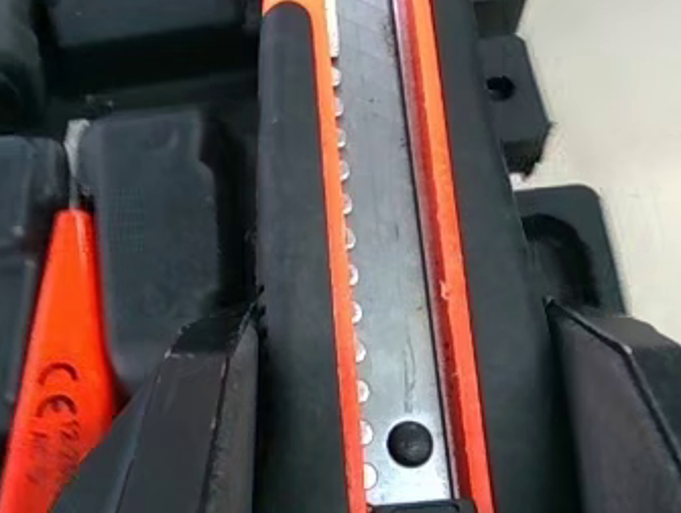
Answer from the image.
foreground pick, pixel (x=131, y=237) vs pixel (x=125, y=72) = Pixel (x=131, y=237).
dist the utility knife at (x=391, y=304) to the small orange tester at (x=49, y=408) = 4.9 centimeters.
estimated depth of the small orange tester at (x=49, y=408) = 10.9 centimeters.
pixel (x=637, y=80) vs pixel (x=226, y=39) closest = Pixel (x=637, y=80).
sensor-to-utility knife at (x=391, y=304) distance = 10.7 centimeters.
pixel (x=505, y=363) depth from viewpoint = 9.6 centimeters.
camera range to pixel (x=283, y=31) = 12.6 centimeters.
pixel (x=301, y=239) camera range = 10.7 centimeters.
